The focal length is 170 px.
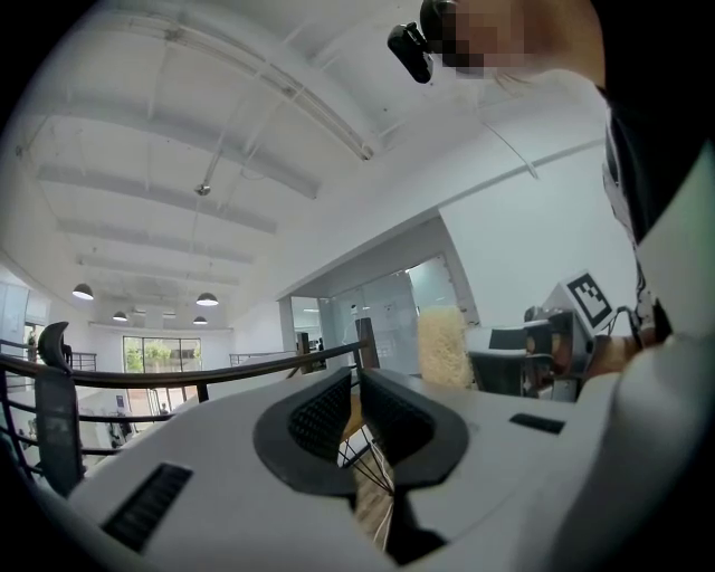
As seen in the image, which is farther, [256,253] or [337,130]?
[256,253]

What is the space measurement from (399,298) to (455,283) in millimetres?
1395

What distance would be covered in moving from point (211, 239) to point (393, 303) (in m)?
4.993

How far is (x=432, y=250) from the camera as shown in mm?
3670

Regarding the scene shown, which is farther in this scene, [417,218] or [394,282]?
[394,282]

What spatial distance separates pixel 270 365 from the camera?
3.432 ft

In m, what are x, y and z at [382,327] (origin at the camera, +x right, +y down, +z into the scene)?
(0.713, 1.112, 4.349)

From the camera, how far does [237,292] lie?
5.672m

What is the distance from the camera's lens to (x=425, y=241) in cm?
379.5

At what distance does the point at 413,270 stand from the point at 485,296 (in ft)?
8.951

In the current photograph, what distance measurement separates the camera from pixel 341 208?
2504 millimetres

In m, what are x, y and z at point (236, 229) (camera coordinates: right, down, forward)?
(-2.856, -1.352, 3.450)

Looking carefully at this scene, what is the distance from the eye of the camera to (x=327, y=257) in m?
2.569

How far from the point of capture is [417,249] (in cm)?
390.4

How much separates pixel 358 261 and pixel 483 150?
3.935 meters

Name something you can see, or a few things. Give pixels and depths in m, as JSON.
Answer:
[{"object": "sponge", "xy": [442, 348], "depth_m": 0.133}]

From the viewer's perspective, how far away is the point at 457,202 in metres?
1.532

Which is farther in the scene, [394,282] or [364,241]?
[394,282]
